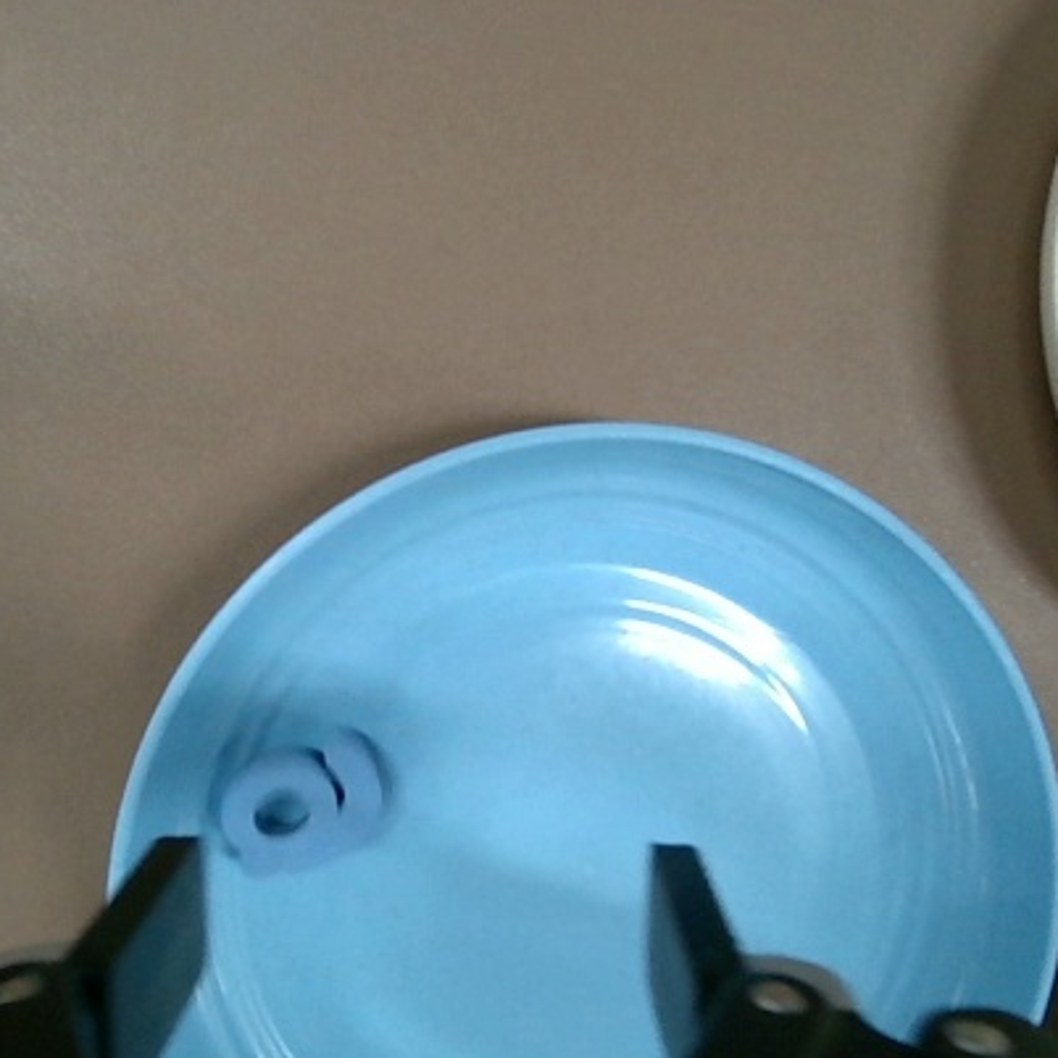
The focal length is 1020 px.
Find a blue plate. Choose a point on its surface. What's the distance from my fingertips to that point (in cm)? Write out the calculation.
Where the fingertips would meet: pixel (425, 912), depth ≈ 16.4 cm
Blue plate: pixel (606, 640), depth ≈ 22.1 cm
Forward = object depth - fingertip depth = 22.1 - 16.4 = 5.7 cm
Right of the fingertips ≈ 3.6 cm
Down from the fingertips ≈ -3.8 cm
Distance = √(forward² + right² + down²) = √(5.7² + 3.6² + (-3.8)²) = 7.7 cm
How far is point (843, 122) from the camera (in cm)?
22.5
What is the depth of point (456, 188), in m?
0.22
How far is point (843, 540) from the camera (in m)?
0.21
